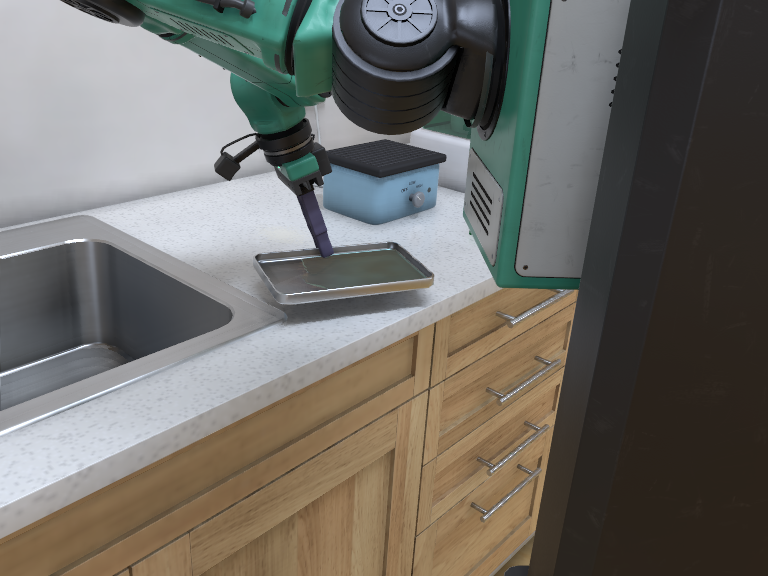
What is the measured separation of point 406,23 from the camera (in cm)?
48.6

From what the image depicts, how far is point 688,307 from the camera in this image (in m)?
0.392

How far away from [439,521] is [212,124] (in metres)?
0.828

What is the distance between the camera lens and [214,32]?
534mm

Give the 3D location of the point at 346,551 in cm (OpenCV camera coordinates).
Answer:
(-5.6, 39.1, 106.7)

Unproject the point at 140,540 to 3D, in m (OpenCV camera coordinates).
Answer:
(-0.250, 0.259, 0.739)

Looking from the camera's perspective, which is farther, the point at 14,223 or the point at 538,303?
the point at 538,303

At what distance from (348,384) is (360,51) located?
53.8 centimetres

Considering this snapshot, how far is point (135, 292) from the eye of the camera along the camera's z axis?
1053 millimetres

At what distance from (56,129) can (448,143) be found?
695 millimetres

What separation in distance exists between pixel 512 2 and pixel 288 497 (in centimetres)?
65.6

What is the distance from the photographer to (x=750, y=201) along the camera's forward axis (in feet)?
1.208

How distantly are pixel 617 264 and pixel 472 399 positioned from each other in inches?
33.39

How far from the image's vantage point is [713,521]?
457mm

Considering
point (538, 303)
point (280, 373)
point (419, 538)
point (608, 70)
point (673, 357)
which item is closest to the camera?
point (673, 357)

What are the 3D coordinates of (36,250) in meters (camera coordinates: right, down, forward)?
(-0.501, -0.054, 1.037)

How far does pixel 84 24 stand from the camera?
1106mm

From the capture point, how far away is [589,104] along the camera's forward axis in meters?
0.454

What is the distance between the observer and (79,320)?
1.113 meters

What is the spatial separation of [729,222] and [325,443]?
65.5cm

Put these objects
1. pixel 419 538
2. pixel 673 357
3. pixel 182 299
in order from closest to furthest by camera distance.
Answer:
1. pixel 673 357
2. pixel 182 299
3. pixel 419 538

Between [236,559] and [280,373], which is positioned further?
[236,559]

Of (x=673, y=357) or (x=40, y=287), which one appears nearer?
(x=673, y=357)
